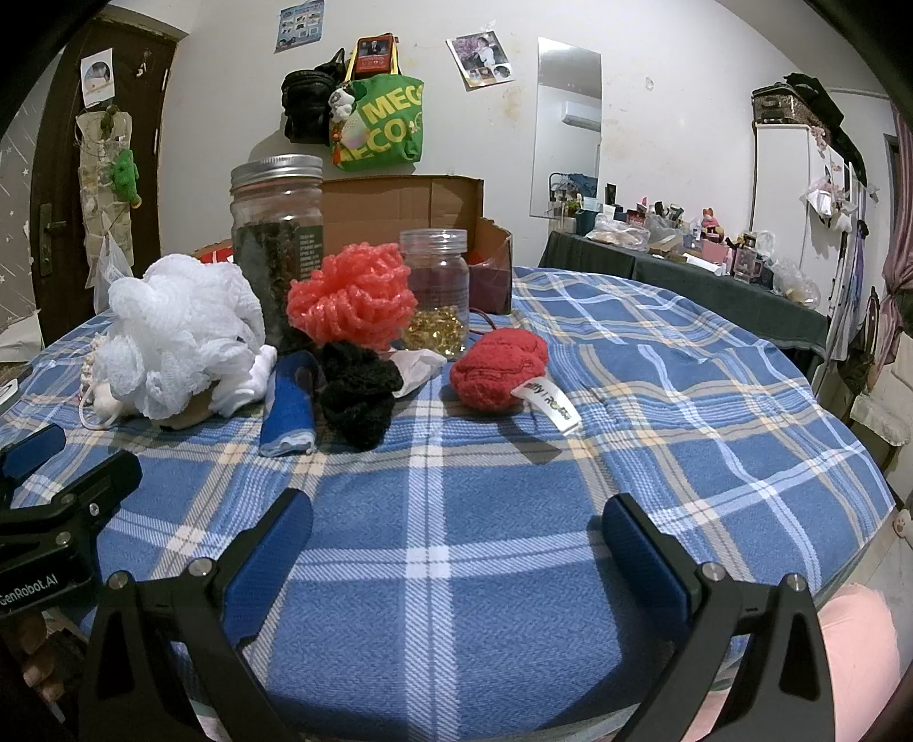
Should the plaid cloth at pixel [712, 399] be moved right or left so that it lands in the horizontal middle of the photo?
left
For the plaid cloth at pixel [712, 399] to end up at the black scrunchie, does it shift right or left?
left
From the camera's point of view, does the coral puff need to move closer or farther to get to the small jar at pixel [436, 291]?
farther
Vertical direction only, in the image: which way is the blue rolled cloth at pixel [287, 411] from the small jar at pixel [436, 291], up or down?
down
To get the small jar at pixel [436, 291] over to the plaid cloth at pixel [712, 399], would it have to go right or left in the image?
right
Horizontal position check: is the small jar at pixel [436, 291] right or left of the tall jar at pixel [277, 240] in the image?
right
